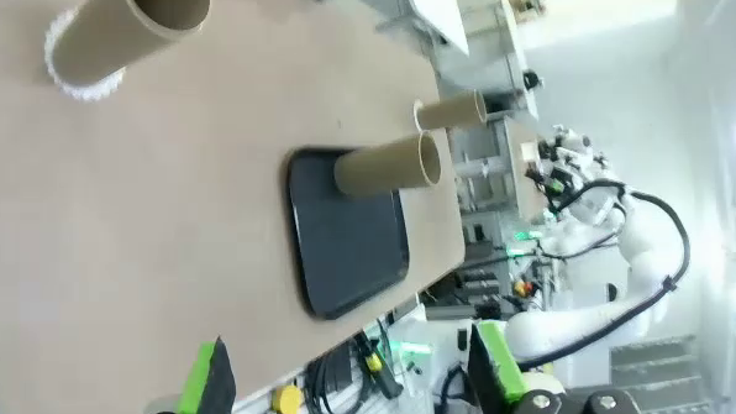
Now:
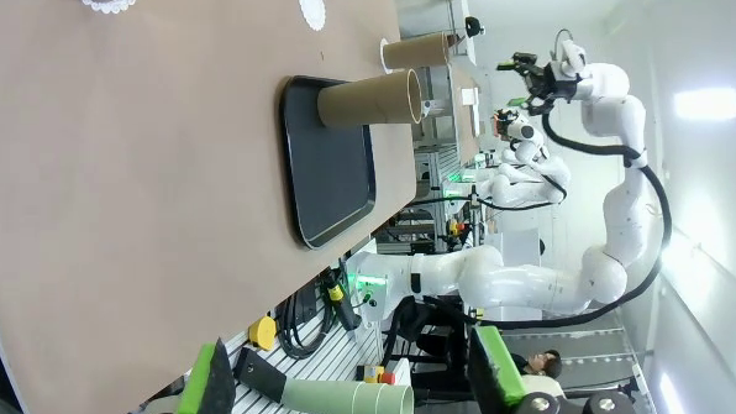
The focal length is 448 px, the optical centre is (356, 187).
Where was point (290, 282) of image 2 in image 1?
[301, 354]
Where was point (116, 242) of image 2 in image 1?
[100, 311]
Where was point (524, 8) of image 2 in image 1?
[581, 55]
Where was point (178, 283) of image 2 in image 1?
[167, 352]
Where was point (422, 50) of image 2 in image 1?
[458, 108]
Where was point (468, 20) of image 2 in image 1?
[525, 73]
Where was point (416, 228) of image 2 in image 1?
[483, 289]
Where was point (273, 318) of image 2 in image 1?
[300, 387]
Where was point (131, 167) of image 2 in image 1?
[116, 241]
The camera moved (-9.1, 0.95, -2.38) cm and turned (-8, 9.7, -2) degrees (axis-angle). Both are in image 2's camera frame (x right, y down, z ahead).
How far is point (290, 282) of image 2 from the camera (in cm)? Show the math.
Match in image 1: (301, 354)
Lens distortion: too large to triangulate
Depth by eye ≈ 62.1 cm
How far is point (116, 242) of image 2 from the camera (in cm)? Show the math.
Match in image 1: (100, 311)
Lens distortion: too large to triangulate
Depth by eye ≈ 34.8 cm
